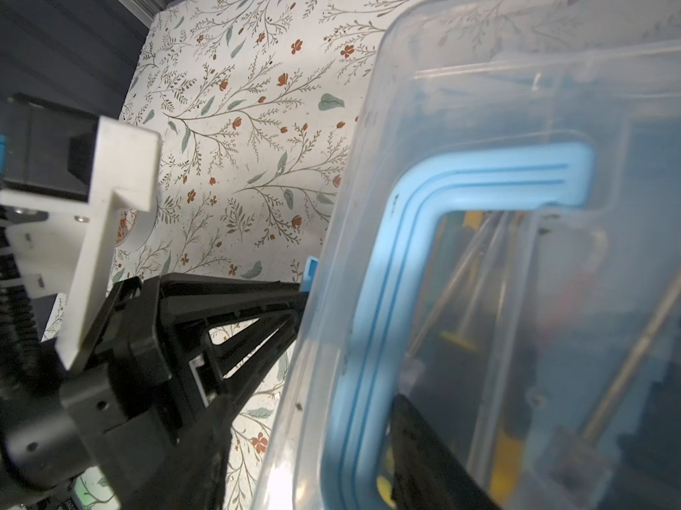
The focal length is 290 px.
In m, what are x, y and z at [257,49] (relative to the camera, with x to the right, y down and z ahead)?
(-0.108, -0.249, 0.355)

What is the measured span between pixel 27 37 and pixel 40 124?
1.912 feet

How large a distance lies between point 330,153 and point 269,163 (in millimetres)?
74

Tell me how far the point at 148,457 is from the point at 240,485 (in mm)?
189

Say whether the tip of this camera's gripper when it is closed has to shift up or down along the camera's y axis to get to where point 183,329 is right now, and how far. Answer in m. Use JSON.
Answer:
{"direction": "up", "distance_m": 0.019}

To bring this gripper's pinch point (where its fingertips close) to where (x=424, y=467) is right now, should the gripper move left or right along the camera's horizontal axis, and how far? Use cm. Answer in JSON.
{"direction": "right", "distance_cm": 3.0}

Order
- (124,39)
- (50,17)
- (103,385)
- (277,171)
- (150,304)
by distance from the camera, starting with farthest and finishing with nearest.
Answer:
(124,39) → (50,17) → (277,171) → (150,304) → (103,385)

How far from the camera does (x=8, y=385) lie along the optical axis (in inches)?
3.56

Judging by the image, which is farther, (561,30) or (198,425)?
(561,30)

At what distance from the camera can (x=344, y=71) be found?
28.8 centimetres

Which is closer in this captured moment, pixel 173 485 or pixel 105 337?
pixel 173 485

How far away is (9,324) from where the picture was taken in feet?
0.293

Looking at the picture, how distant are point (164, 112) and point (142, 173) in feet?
1.369

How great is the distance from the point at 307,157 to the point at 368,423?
0.792 ft

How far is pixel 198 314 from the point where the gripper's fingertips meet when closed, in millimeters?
61

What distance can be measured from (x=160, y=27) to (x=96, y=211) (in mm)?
600

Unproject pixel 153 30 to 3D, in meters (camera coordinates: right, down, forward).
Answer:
(-0.359, -0.403, 0.503)

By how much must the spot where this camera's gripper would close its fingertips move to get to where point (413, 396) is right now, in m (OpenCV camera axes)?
(0.048, 0.020, 0.060)

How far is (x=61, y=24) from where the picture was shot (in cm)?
43.4

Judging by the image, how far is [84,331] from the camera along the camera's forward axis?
10.0 centimetres

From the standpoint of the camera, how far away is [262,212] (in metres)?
0.296

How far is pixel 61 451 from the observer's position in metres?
0.100

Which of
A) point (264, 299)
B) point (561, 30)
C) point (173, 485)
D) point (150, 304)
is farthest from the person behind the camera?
point (561, 30)

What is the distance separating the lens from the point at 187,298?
128 millimetres

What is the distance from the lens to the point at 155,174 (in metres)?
0.108

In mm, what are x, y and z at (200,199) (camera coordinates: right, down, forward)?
(-178, -66, 343)

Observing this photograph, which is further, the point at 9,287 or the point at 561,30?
the point at 561,30
